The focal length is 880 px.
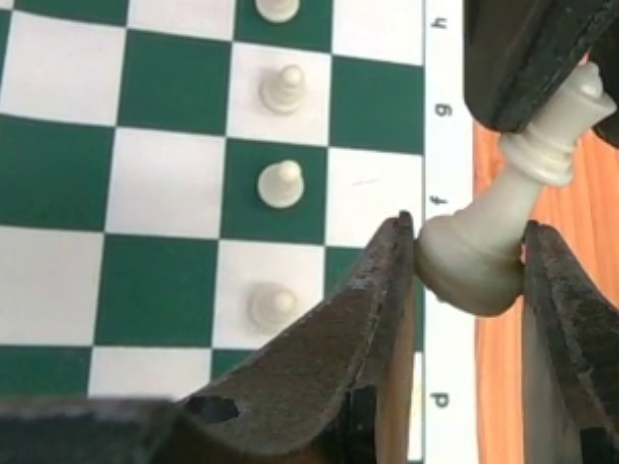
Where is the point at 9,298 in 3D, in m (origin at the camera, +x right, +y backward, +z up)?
(-0.092, -0.303, -0.020)

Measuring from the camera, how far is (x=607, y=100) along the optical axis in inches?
4.90

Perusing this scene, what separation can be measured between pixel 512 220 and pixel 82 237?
8.15 inches

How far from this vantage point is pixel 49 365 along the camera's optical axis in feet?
0.989

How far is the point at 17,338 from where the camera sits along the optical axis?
11.86 inches

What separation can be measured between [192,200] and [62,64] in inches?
2.54

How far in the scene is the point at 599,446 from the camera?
0.062 m

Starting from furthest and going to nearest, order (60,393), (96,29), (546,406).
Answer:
(96,29), (60,393), (546,406)

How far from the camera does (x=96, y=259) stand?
1.015ft

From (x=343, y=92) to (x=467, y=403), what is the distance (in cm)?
12.5

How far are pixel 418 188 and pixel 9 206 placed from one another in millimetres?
139

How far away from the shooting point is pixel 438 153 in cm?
33.9

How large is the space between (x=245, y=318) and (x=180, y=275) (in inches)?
1.03

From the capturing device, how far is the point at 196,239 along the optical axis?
31.7cm

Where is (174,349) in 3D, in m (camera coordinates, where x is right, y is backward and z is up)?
(-0.042, -0.309, -0.038)

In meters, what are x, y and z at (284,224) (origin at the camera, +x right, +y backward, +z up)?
(-0.008, -0.323, 0.003)

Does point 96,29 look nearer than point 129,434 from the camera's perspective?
No

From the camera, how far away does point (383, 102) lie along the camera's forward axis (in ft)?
1.111

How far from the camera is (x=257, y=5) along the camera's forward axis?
13.11 inches

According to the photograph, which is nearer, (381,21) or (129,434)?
(129,434)

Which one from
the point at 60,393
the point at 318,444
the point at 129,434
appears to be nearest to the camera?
the point at 129,434

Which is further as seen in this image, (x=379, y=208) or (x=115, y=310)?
(x=379, y=208)
